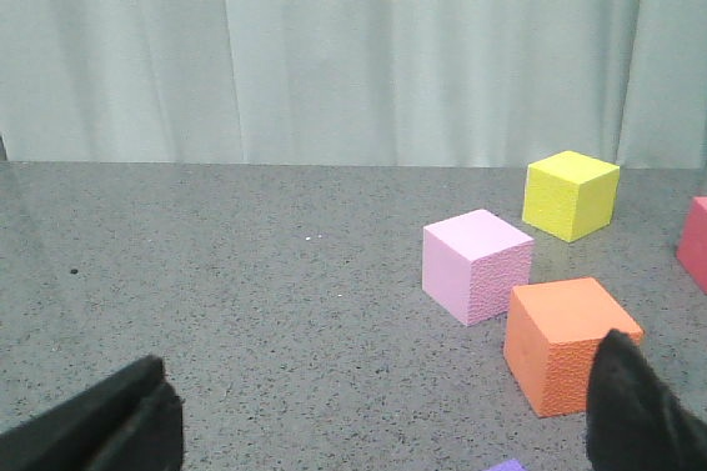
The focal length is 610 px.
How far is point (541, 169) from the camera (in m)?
0.574
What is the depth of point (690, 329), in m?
0.463
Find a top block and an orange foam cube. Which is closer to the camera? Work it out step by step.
Top block: at (570, 188), depth ≈ 55.1 cm
Orange foam cube: at (558, 319), depth ≈ 37.2 cm
Depths: 37.2 < 55.1
Answer: orange foam cube
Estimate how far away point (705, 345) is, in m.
0.447
